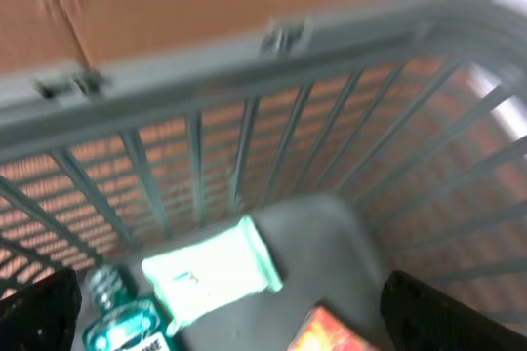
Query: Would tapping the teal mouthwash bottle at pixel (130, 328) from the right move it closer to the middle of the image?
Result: no
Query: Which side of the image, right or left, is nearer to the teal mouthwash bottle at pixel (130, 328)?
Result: left
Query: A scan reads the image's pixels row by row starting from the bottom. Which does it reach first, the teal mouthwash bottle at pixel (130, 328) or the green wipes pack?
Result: the teal mouthwash bottle
